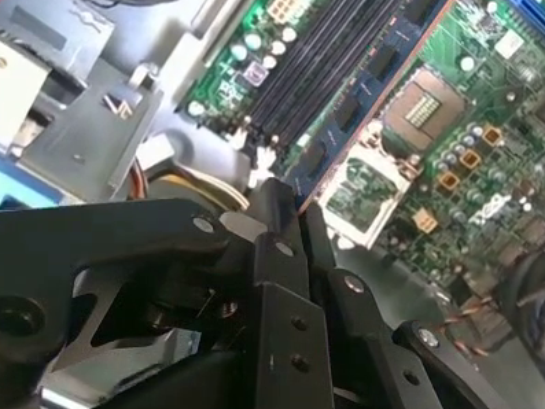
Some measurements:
Question: How much depth separates the surface at x=309, y=304 from the processor socket near x=422, y=109? Answer in inches.
Answer: 9.2 inches

Question: What is the distance between the ram near x=378, y=73 and the processor socket near x=422, y=109, measured point to point? Answer in inches.
Answer: 7.8 inches

Question: So how far is the surface at x=459, y=357 from the surface at x=527, y=6? Answer in inches.
Answer: 10.3 inches

Question: Please tell me the depth of the surface at x=463, y=269 as seen from the camera. Answer in inches.
Answer: 15.1 inches

Question: Where along the depth axis is the surface at x=541, y=43, counting from the camera? Answer in inches.
Answer: 12.5 inches

Question: Tell me the distance from the viewpoint to the ram near x=378, y=73. Answer in inches.
Answer: 5.8 inches

Question: Relative to the camera, is the surface at x=459, y=357 farther off than the surface at x=439, y=48?
Answer: no

Question: The surface at x=537, y=122 closer than 5 inches to the lens?
Answer: no

